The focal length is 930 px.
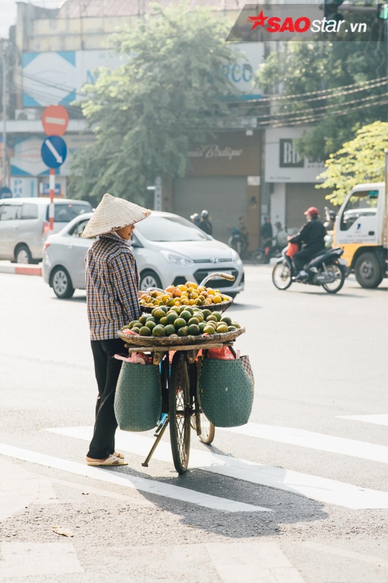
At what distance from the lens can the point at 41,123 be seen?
4428 centimetres

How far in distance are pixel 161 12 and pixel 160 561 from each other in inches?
1402

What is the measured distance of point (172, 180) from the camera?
41000 mm

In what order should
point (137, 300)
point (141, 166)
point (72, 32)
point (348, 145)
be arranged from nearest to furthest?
point (137, 300), point (348, 145), point (141, 166), point (72, 32)

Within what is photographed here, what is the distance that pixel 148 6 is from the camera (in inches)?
1805

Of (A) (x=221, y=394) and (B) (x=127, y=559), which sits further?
(A) (x=221, y=394)

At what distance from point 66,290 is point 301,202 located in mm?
23363

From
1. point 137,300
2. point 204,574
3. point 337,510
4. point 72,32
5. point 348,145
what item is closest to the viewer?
point 204,574

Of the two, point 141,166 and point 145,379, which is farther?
point 141,166

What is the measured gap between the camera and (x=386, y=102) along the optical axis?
1334 inches

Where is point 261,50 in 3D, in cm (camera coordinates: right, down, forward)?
(292, -1041, 4000)

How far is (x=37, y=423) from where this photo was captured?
23.3 ft

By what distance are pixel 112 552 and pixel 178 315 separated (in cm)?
181

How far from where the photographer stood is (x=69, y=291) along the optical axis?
55.1ft

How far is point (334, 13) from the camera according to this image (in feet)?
55.9

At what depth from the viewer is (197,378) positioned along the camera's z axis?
580cm

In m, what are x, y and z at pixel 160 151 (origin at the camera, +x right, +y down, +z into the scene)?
(-1.31, -5.55, 36.78)

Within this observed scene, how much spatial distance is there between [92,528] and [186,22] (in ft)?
113

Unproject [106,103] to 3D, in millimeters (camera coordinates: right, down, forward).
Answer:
(-3586, -7758, 38156)

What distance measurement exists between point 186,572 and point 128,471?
6.20ft

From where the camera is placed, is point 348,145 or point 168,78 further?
point 168,78

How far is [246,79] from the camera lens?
131 ft

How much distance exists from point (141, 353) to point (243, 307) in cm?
957
